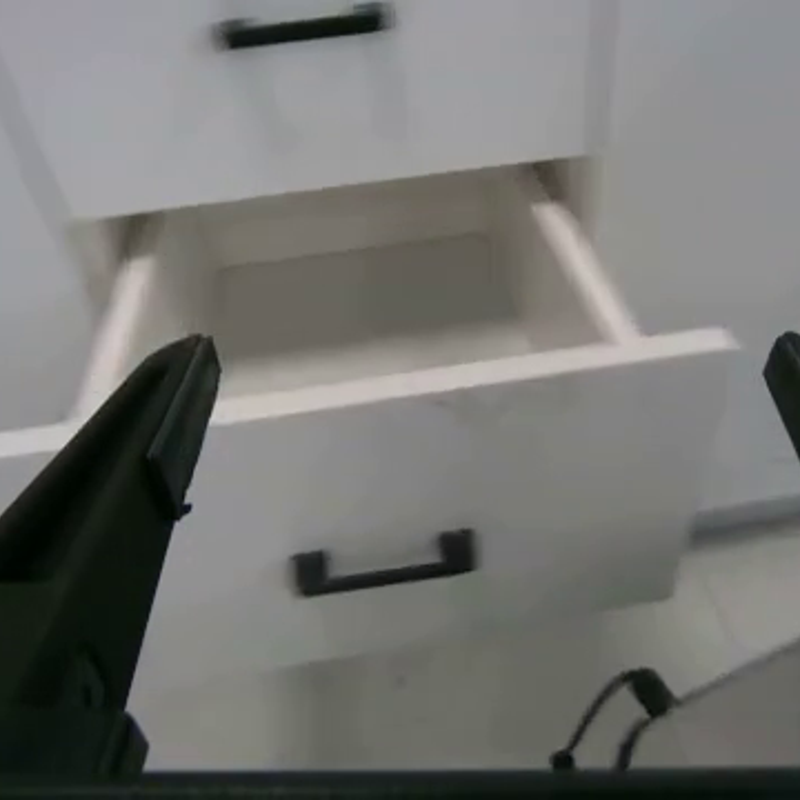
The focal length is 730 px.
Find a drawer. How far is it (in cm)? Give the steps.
Location: (176, 121)
Edges: (21, 108), (585, 108)
Size in the image = 585 − 21 = 564 px
Real size ≈ 35.7 cm
Distance from the camera = focal length × real size ÷ size in the image = 730 × 35.7 ÷ 564 = 46.2 cm
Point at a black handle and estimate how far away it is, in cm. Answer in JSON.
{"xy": [316, 585], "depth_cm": 39.6}
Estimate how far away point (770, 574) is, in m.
0.858
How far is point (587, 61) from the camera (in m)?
0.475
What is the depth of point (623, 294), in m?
0.596
